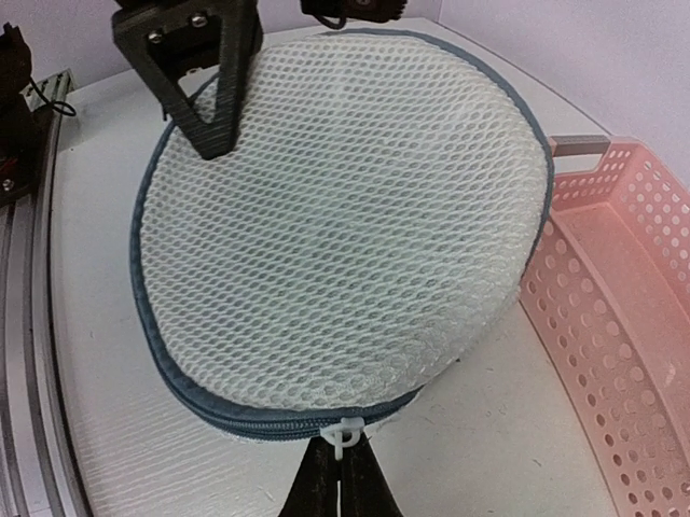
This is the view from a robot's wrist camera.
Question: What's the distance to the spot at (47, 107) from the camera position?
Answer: 37.2 cm.

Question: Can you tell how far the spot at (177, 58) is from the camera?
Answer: 15.0 cm.

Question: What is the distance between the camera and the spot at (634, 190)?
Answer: 29.2 cm.

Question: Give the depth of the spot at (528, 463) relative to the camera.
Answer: 18.4 cm.

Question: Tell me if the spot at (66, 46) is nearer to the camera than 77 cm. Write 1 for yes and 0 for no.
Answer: 1

